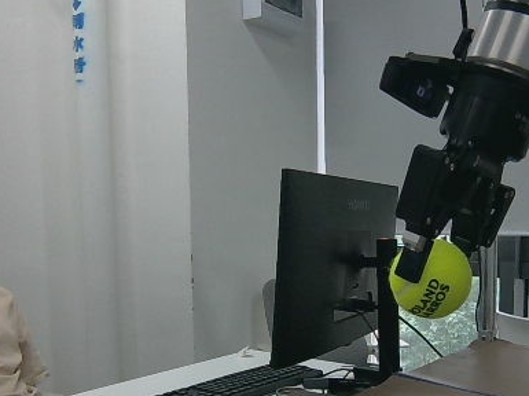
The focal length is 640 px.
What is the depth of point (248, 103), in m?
2.46
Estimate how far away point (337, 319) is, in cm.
116.9
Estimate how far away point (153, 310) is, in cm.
235.0
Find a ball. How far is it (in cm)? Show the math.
Location: (443, 288)
Edge pixels: (393, 295), (469, 267)
Apparent span = sqrt((469 - 393)**2 + (295 - 267)**2) = 81 px
True span ~ 6.4 cm
Distance = focal length * true span / apparent span = 640 * 6.4 / 81 = 50.6 cm
